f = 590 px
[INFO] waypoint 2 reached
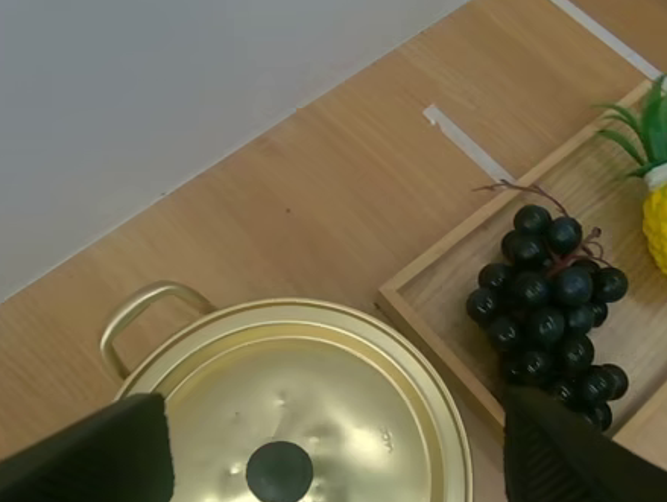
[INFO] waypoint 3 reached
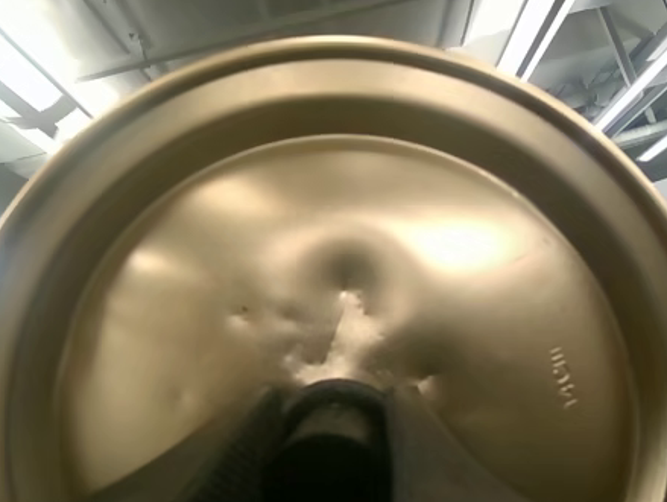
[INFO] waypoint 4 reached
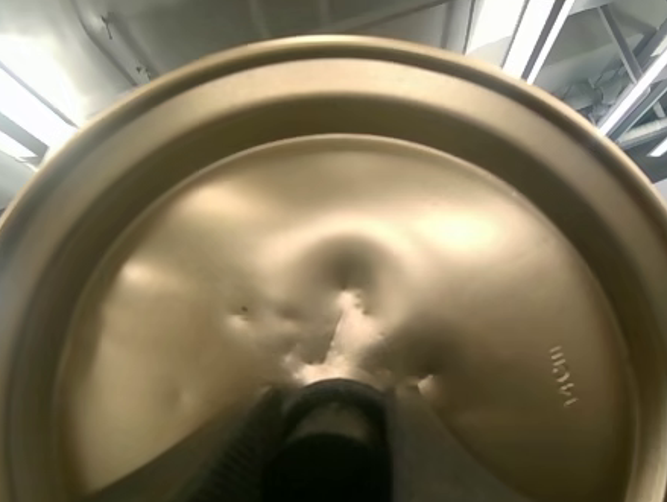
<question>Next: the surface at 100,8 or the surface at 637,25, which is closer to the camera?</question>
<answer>The surface at 100,8.</answer>
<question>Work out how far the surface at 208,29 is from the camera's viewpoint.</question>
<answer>Approx. 2122 mm.</answer>
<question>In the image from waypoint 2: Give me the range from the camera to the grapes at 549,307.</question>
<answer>Approx. 307 mm.</answer>
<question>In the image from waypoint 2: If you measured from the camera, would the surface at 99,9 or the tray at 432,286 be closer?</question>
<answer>The surface at 99,9.</answer>
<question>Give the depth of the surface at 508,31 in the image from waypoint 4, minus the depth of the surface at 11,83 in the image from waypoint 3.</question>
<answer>605 mm.</answer>
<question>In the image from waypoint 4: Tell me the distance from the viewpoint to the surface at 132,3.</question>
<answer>Approx. 1951 mm.</answer>
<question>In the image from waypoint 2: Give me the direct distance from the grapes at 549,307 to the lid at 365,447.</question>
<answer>Approx. 124 mm.</answer>
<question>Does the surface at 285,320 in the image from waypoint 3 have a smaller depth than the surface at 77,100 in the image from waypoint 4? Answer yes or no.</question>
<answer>Yes.</answer>
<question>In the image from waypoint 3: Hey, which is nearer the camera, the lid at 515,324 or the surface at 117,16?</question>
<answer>The lid at 515,324.</answer>
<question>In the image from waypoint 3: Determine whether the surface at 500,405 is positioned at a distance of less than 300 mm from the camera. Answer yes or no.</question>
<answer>Yes.</answer>
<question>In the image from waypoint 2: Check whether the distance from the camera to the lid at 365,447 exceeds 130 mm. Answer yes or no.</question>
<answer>Yes.</answer>
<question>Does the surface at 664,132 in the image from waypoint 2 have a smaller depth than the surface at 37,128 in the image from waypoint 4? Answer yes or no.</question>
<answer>Yes.</answer>
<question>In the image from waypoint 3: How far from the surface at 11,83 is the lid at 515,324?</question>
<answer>Approx. 2227 mm.</answer>
